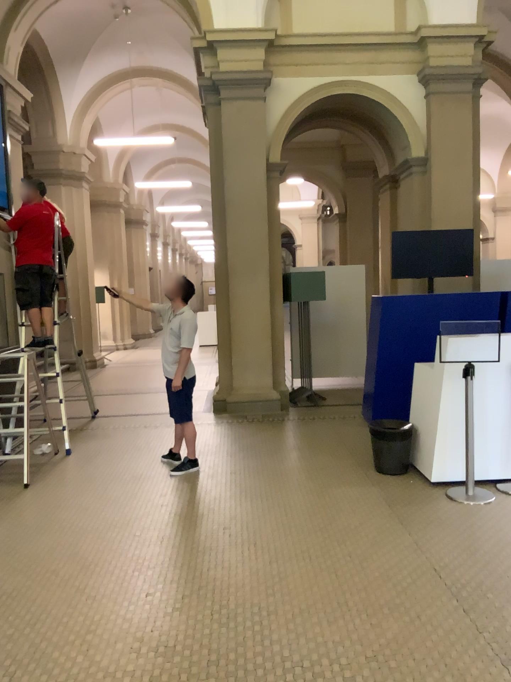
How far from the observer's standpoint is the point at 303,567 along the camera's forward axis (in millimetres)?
3188

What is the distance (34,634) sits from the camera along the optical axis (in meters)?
2.68

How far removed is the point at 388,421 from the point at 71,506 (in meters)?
2.62

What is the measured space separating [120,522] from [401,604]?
2.00 m

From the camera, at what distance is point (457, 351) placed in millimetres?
4398

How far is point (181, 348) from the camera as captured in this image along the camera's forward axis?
4879 mm

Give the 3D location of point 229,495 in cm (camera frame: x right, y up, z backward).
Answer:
(-21, -120, -436)

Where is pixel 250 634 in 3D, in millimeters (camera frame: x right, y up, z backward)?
(-29, -1348, -2605)

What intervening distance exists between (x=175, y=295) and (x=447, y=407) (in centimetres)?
236

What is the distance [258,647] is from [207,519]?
4.76 ft

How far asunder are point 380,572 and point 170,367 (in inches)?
100

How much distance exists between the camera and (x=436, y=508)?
13.1ft

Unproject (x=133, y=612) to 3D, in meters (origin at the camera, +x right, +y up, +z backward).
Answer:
(-0.61, -1.35, -2.81)

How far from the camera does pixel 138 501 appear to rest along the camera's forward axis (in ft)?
14.1

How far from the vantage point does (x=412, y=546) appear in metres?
3.41

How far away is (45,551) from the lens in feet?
11.5

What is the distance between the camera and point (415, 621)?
2664mm
